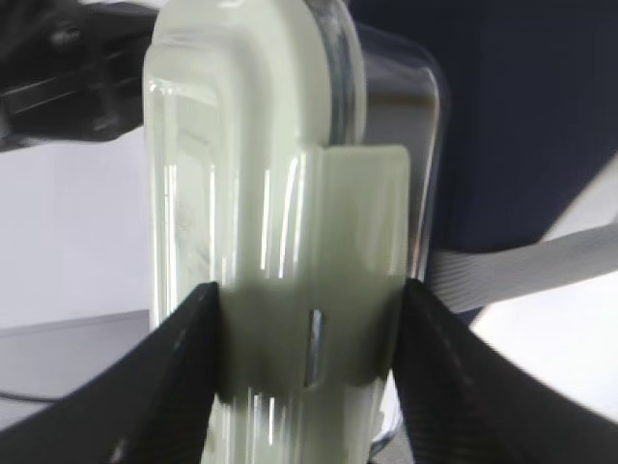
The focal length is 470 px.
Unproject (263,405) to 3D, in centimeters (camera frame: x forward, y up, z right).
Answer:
(10.7, -4.3, -1.1)

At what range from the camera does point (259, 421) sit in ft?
0.358

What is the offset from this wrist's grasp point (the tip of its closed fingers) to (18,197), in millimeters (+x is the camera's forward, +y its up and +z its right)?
(465, 46, -357)

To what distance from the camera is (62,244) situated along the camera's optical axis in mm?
627

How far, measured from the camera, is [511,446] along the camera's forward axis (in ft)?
0.190

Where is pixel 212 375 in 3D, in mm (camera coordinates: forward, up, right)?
(108, -36, -22)

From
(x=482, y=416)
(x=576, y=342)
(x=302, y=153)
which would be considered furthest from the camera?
(x=576, y=342)

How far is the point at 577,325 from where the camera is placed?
30.2 cm

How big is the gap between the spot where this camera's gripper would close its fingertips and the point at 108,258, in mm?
604

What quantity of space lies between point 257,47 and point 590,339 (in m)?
0.291

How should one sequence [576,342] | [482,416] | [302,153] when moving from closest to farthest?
[482,416]
[302,153]
[576,342]

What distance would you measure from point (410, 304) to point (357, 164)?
1.37 inches

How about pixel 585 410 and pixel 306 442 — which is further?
pixel 306 442

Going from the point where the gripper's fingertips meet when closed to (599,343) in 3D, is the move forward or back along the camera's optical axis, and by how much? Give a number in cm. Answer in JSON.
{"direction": "forward", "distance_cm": 16.9}

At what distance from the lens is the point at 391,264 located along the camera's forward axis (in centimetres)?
9.8

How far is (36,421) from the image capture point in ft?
0.213

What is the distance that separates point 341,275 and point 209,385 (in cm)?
3.9

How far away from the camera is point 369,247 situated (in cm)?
9.5

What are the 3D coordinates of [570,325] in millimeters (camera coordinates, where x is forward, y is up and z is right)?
(307, -71, 166)

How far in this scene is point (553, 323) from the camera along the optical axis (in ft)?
1.042

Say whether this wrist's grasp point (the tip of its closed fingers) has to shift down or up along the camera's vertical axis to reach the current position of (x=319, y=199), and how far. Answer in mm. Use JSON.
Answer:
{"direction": "up", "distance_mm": 28}

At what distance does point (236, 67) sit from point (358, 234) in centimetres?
4.4

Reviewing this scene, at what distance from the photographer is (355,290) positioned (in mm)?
96

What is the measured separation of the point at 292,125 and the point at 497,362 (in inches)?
2.23

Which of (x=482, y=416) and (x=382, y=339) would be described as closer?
(x=482, y=416)

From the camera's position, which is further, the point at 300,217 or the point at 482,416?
the point at 300,217
